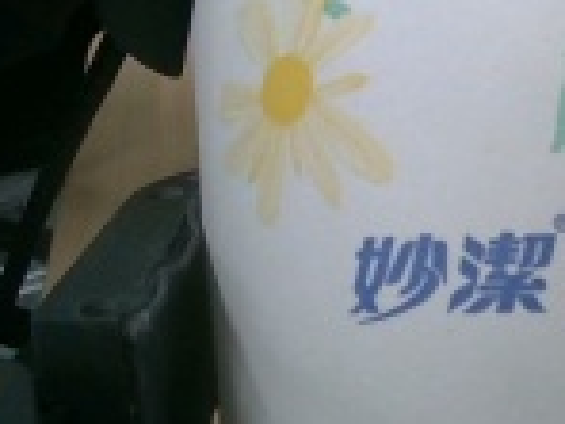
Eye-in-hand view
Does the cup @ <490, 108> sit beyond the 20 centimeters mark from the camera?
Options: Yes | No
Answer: No
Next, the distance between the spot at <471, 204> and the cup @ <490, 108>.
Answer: 0.8 centimeters
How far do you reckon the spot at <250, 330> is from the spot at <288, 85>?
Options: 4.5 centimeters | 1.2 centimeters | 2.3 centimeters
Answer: 2.3 centimeters
